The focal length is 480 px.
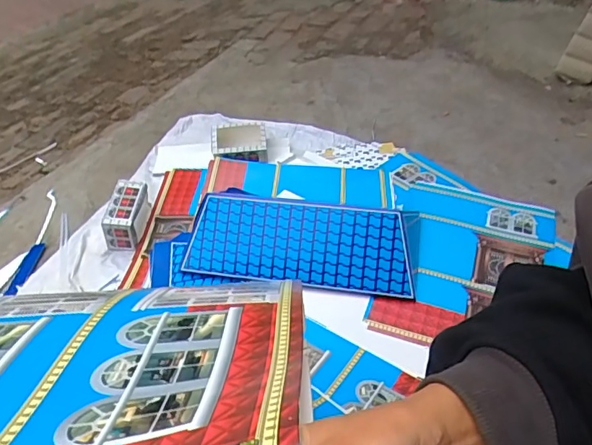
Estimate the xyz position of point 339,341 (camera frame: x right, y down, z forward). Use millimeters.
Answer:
(87, 235, 959)

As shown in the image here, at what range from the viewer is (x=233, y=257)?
109.3cm

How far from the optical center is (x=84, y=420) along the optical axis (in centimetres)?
33.2

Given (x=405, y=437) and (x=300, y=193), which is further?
(x=300, y=193)

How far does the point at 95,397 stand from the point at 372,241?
0.772m

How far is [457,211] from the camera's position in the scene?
1.250 m

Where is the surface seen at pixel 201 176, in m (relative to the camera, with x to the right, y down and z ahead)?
(-0.267, -0.130, 1.371)

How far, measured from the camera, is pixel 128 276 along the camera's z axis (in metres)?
1.099

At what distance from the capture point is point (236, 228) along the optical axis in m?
1.097

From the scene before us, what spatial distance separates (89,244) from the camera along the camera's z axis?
1.196 m

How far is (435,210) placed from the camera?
125.1cm

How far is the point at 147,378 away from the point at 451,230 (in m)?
0.991

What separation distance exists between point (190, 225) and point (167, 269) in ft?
0.468

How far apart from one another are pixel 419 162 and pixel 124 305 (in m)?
1.098

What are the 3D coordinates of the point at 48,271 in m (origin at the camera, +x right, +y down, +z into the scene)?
(-0.587, 0.117, 1.146)

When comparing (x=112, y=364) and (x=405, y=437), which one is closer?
(x=405, y=437)

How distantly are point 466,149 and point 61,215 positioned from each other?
121.3 centimetres

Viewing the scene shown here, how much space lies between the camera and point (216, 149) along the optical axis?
139.1cm

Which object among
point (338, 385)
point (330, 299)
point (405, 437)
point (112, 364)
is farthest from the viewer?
point (330, 299)

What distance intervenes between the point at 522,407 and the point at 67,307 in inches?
17.02

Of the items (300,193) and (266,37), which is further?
(266,37)

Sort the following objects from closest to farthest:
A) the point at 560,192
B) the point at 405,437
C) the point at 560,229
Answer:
the point at 405,437
the point at 560,229
the point at 560,192

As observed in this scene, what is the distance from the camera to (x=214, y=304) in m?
0.486
